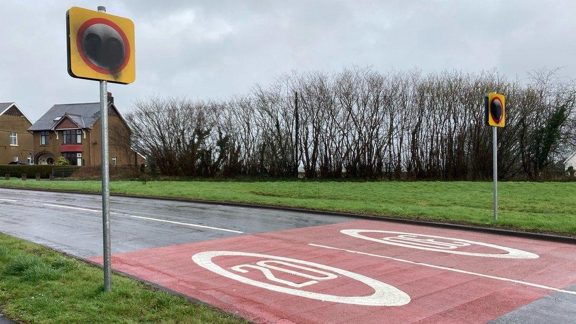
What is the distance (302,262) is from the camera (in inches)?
300

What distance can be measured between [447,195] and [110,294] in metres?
19.6

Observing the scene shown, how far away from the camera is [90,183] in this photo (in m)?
32.6

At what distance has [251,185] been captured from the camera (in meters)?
30.4

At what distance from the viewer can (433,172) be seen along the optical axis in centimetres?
3453

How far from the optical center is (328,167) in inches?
1425

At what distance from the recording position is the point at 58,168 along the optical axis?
49344 millimetres

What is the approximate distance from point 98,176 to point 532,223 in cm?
4299

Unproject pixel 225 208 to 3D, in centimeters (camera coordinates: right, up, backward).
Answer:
(-251, -188, -1723)

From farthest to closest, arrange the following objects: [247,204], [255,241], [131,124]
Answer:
[131,124] → [247,204] → [255,241]

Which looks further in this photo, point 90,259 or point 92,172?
point 92,172

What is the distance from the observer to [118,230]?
37.7ft

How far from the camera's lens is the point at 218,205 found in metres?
18.5

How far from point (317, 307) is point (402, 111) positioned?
3131 cm

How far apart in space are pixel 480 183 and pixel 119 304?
2748 centimetres

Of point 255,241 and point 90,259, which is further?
point 255,241

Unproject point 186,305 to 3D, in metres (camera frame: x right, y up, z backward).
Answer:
(-1.15, -1.63, -4.85)

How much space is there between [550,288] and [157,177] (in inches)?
1487

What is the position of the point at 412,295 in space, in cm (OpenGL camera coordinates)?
(166, -178, -571)

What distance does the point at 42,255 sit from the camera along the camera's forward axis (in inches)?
294

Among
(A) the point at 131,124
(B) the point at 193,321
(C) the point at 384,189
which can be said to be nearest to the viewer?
(B) the point at 193,321

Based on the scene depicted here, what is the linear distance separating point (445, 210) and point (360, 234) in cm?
515
